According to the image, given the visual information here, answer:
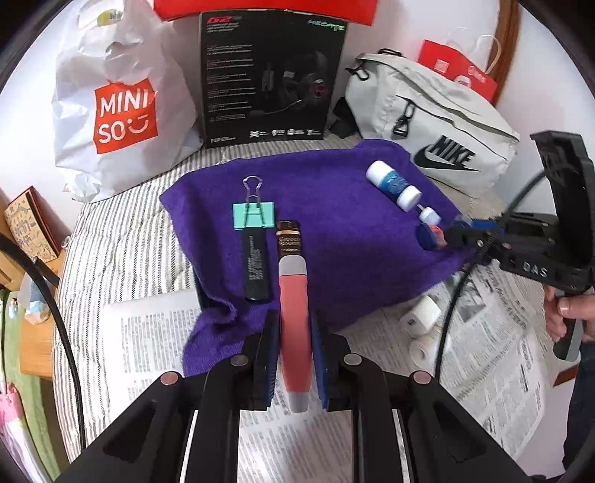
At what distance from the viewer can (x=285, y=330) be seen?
0.371 feet

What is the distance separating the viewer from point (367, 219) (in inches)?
10.41

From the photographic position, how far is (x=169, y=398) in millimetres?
54

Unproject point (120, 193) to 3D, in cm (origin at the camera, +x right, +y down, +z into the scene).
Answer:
(-25.9, -9.6, 25.9)

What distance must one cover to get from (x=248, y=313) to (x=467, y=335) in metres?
0.24

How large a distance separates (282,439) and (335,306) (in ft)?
0.41

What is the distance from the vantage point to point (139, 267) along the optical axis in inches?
7.99

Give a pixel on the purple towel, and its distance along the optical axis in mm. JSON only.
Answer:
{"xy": [335, 208], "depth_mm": 269}

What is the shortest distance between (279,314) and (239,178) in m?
0.19

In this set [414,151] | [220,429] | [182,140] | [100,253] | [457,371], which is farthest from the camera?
[414,151]

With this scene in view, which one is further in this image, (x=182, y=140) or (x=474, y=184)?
(x=474, y=184)

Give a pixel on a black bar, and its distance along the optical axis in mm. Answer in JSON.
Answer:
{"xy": [256, 268], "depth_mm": 199}

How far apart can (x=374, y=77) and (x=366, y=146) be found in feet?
0.45

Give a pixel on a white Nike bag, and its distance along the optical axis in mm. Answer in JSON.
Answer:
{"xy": [439, 141], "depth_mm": 291}

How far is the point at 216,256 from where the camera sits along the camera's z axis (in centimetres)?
21.0

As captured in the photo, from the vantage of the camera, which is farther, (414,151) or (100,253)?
(414,151)

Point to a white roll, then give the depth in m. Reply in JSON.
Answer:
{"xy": [420, 349], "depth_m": 0.166}

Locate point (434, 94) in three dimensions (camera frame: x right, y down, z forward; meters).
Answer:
(0.238, -0.276, 0.254)

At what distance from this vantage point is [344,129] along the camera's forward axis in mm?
393

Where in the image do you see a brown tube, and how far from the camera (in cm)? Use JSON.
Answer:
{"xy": [289, 240], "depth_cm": 22.1}

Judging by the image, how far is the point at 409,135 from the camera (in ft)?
0.99

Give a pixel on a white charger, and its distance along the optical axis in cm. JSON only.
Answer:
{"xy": [420, 321], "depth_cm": 17.5}

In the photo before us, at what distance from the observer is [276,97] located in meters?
0.29
